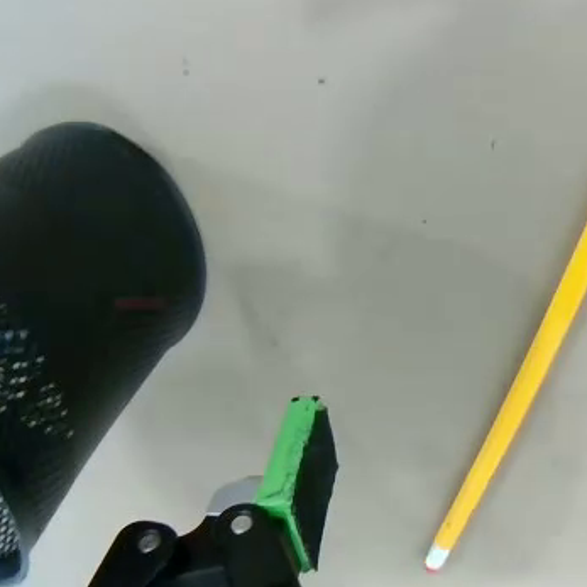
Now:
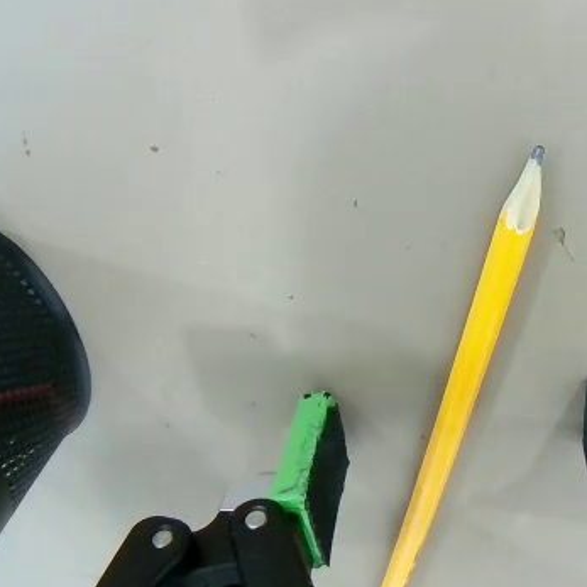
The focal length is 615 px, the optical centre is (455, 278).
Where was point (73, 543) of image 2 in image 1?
[133, 474]
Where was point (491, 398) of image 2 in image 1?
[581, 324]
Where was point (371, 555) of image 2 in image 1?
[444, 481]
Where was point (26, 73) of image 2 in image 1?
[199, 0]
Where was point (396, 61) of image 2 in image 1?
[547, 30]
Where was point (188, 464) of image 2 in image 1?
[285, 384]
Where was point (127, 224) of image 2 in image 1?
[280, 145]
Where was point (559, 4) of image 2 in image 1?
out of view
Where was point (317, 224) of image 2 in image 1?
[460, 157]
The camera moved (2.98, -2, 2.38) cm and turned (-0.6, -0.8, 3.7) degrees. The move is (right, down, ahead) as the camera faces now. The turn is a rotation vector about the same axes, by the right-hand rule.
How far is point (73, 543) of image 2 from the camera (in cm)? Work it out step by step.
Same point in image 1: (133, 474)
Lens distortion: too large to triangulate
Estimated depth ≈ 19.2 cm
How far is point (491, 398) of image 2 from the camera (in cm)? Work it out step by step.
Same point in image 1: (581, 324)
Lens distortion: small
Without the rotation = (581, 324) rotated by (0.6, 0.8, -3.7) degrees = (592, 309)
Parallax in x = 592 - 491 = 101 px
Pixels from centre = 592 - 455 = 137 px
Depth = (focal length × move right - pixels from centre × move ahead) / parallax = (615 × 2.98 - 137 × 2.38) / 101 = (1832.7 - 326.06) / 101 = 1506.64 / 101 = 14.9 cm
